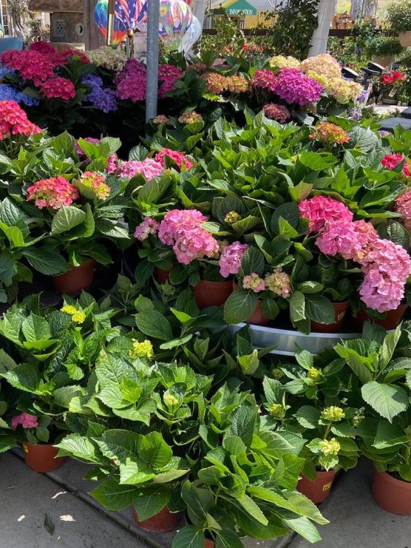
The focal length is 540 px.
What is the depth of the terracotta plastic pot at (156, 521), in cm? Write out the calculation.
Endpoints: (133, 519), (180, 517)
Real size ≈ 15.4 cm
Size in pixels = √((180 − 133)² + (519 − 517)²) = 47 px
Distance from the camera = focal length × real size ÷ size in pixels = 540 × 15.4 ÷ 47 = 176.9 cm
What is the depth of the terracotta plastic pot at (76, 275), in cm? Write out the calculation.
Endpoints: (53, 283), (94, 262)
Real size ≈ 19.5 cm
Size in pixels = √((94 − 53)² + (283 − 262)²) = 46 px
Distance from the camera = focal length × real size ÷ size in pixels = 540 × 19.5 ÷ 46 = 228.9 cm
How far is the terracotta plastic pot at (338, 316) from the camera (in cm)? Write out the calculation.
Endpoints: (311, 331), (346, 301)
Real size ≈ 17.1 cm
Size in pixels = √((346 − 311)² + (331 − 301)²) = 46 px
Distance from the camera = focal length × real size ÷ size in pixels = 540 × 17.1 ÷ 46 = 200.7 cm
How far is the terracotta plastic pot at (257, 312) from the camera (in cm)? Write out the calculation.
Endpoints: (257, 299), (257, 325)
Real size ≈ 9.5 cm
Size in pixels = 325 − 299 = 26 px
Distance from the camera = focal length × real size ÷ size in pixels = 540 × 9.5 ÷ 26 = 197.3 cm
